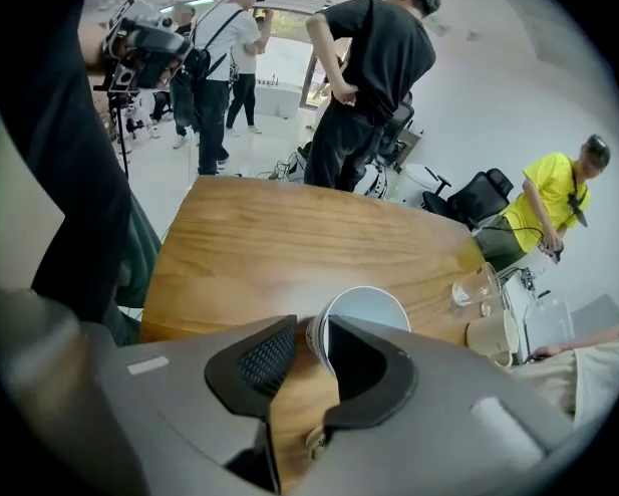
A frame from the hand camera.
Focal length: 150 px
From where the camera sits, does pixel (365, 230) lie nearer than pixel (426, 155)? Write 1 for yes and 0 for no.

1

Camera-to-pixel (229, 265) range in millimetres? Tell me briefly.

From where the picture was taken, pixel (229, 265) is about 191 millimeters away.

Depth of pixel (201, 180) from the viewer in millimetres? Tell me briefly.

The range from the camera to pixel (201, 180) is 253 millimeters.

